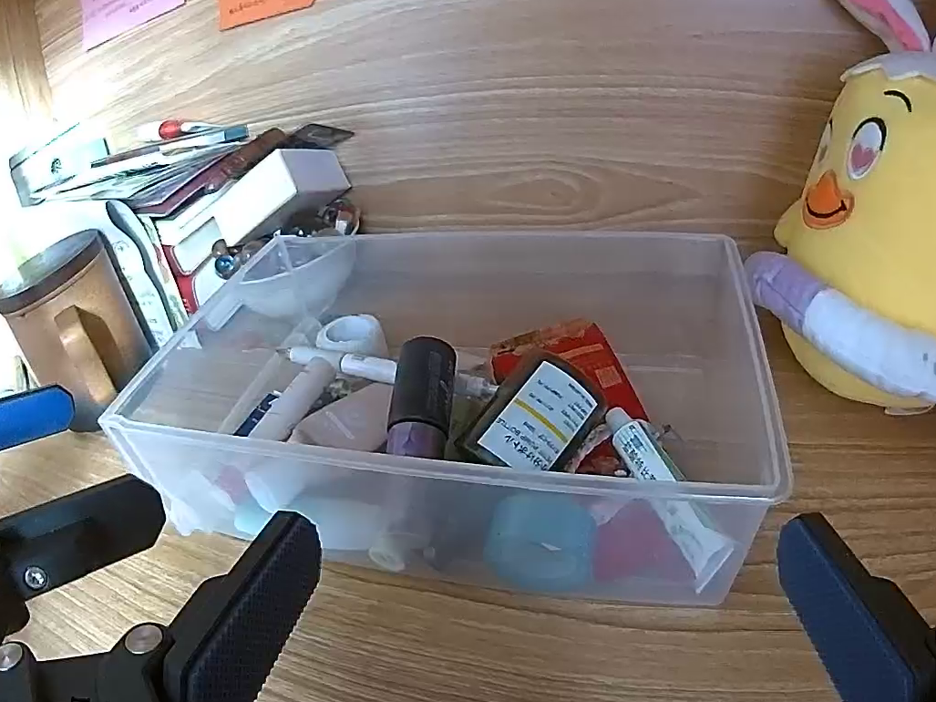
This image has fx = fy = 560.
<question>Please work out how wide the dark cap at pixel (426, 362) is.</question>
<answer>2.5 centimetres.</answer>
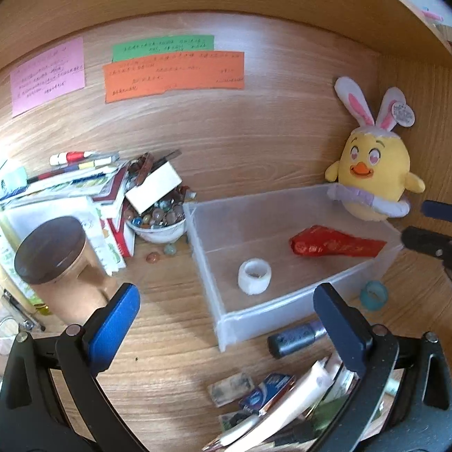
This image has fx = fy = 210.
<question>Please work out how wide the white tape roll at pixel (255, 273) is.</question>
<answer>3.7 centimetres.</answer>
